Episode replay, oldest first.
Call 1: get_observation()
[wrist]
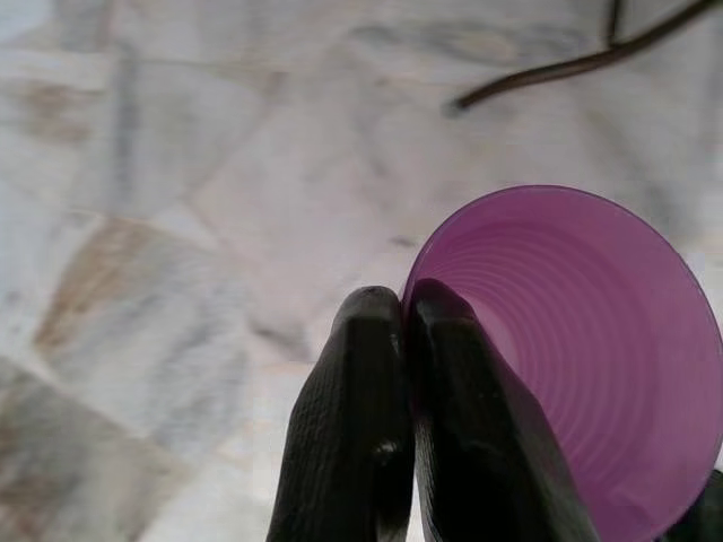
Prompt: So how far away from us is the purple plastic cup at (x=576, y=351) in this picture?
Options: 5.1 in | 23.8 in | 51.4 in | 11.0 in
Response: 5.1 in

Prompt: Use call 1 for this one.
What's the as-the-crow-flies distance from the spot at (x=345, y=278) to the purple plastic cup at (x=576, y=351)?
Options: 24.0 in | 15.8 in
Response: 24.0 in

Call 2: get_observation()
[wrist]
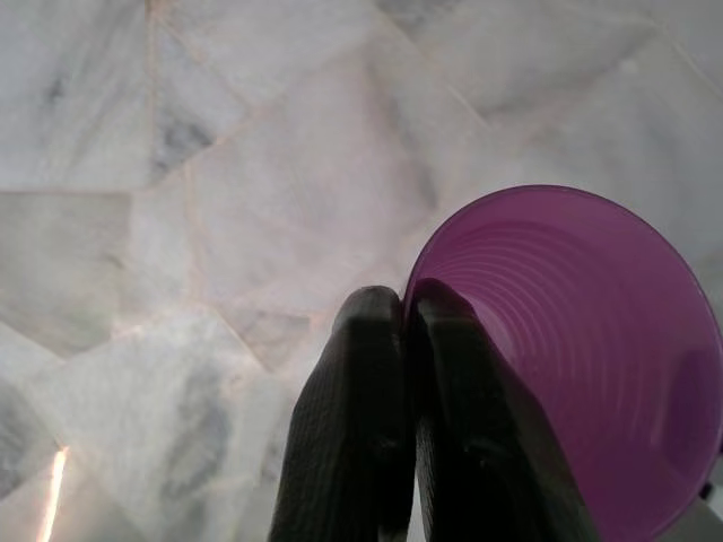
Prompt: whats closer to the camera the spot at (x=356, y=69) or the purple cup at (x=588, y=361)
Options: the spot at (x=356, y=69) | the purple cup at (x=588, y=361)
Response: the purple cup at (x=588, y=361)

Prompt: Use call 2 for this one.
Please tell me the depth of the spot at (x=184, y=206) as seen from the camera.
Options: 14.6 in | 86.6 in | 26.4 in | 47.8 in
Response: 26.4 in

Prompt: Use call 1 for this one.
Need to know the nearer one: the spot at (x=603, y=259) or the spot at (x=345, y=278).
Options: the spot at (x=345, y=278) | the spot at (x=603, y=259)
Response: the spot at (x=603, y=259)

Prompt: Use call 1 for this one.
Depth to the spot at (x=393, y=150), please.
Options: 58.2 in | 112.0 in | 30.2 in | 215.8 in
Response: 30.2 in

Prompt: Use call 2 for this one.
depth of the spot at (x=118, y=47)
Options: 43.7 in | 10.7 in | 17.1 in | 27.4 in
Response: 27.4 in

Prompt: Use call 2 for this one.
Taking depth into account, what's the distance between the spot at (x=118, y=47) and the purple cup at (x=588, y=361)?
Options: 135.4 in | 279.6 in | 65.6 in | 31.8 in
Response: 31.8 in

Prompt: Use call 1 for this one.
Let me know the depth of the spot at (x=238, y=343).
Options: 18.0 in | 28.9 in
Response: 28.9 in

